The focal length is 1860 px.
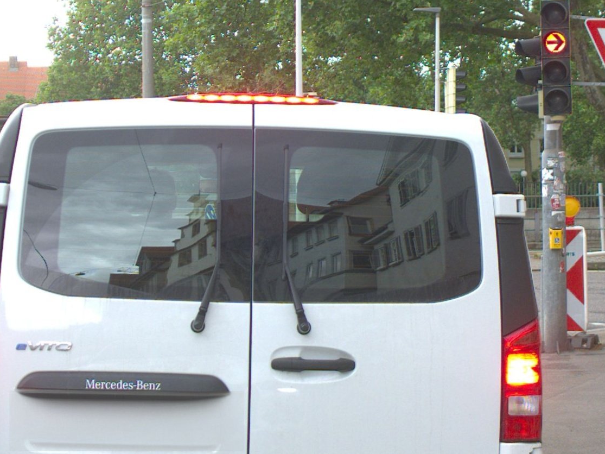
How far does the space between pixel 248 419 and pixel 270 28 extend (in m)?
43.4

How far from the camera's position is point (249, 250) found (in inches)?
214

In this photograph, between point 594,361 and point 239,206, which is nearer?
point 239,206

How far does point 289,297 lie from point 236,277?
0.58 ft

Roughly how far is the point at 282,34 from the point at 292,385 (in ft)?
142

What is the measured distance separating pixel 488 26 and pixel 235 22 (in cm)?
670

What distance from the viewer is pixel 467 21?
5008 cm

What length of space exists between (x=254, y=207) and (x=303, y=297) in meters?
0.30

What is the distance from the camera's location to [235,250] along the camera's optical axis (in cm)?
543

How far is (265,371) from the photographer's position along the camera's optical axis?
5414 millimetres

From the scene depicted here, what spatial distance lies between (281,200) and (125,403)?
748mm

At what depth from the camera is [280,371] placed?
5427 millimetres

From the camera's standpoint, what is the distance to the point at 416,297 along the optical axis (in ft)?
17.9

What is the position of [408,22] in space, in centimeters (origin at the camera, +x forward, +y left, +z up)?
(5068, -287, 551)

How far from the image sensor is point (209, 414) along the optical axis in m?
5.45

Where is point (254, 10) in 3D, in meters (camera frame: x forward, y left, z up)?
(48.68, 1.27, 5.63)

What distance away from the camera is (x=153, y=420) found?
5.41 meters

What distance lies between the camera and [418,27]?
51.3 metres

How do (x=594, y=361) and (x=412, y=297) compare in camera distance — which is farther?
(x=594, y=361)

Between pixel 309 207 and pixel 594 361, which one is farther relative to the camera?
pixel 594 361

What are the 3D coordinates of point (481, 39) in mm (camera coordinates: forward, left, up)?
(49051, -4680, 4878)
